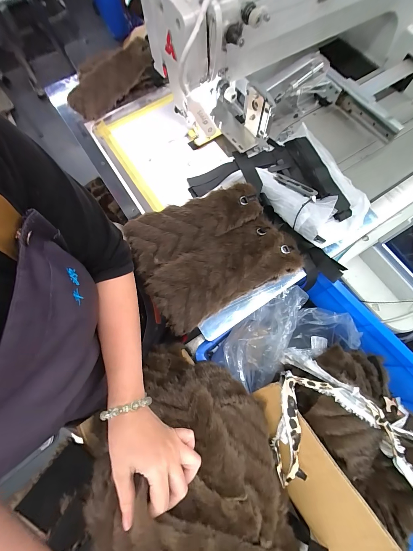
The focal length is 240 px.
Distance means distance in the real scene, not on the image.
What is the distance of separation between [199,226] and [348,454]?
470 mm

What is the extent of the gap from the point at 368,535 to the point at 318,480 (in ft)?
0.28

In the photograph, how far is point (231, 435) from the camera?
1.204 feet

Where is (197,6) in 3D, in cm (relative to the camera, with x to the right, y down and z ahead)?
(-1.3, -42.0, 37.8)

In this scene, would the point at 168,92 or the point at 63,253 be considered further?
the point at 168,92

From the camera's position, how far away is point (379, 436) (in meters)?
0.42

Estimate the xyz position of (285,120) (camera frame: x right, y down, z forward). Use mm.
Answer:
(204, -398, 624)

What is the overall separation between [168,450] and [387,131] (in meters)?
0.75

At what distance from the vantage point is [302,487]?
0.40 metres

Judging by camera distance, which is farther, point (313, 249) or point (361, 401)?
point (313, 249)

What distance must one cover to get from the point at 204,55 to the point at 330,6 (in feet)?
0.92

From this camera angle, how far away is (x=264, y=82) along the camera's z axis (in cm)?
55.3

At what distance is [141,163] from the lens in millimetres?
671

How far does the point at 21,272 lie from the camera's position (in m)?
0.17

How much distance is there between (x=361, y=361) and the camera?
56.2cm

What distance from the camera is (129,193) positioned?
56.7 cm

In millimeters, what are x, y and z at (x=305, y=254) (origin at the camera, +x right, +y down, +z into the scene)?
(201, -42, 490)

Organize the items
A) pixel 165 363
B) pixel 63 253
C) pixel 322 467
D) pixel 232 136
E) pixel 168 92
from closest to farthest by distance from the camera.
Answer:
pixel 63 253, pixel 322 467, pixel 165 363, pixel 232 136, pixel 168 92

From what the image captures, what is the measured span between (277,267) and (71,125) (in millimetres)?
643

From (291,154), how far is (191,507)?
66.7cm

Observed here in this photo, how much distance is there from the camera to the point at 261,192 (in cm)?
50.9

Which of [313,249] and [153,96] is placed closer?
[313,249]

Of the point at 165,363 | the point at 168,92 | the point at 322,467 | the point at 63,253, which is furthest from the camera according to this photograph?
the point at 168,92
